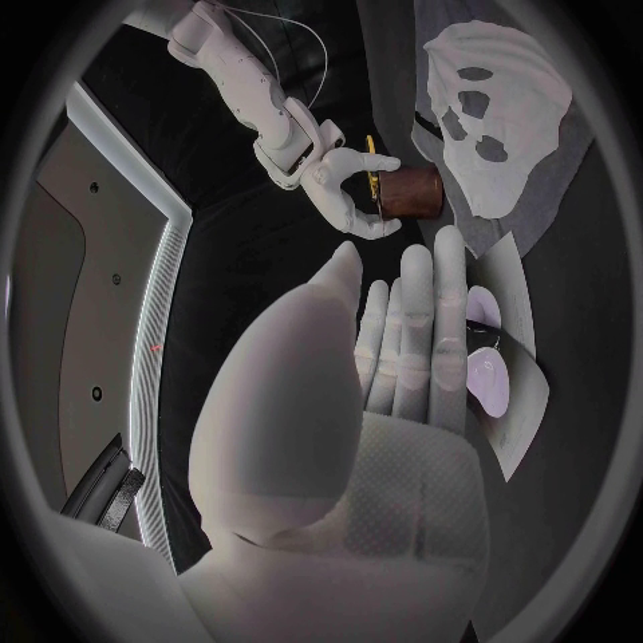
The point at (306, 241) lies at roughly 86.7 cm from the camera.
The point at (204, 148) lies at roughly 91.4 cm from the camera.
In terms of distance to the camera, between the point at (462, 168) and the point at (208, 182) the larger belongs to the point at (208, 182).
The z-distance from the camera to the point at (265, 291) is 87.7 cm.
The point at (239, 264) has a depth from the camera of 96.9 cm.
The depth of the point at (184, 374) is 96.2 cm.
